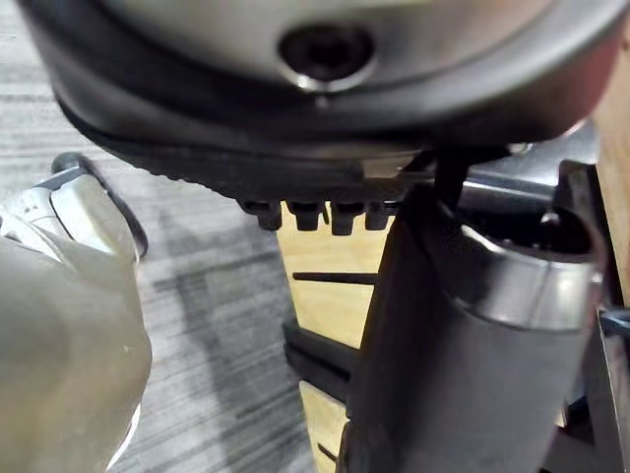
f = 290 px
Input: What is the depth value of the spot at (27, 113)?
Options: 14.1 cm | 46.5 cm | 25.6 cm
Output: 46.5 cm
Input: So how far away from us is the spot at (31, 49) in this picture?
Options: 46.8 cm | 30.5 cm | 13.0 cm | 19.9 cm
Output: 46.8 cm
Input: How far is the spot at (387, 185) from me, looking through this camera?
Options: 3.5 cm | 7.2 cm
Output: 7.2 cm
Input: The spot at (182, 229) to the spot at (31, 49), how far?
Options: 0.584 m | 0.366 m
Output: 0.366 m
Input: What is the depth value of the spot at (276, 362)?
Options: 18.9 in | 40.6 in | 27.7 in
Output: 27.7 in
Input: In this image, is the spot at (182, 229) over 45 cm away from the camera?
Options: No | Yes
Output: Yes
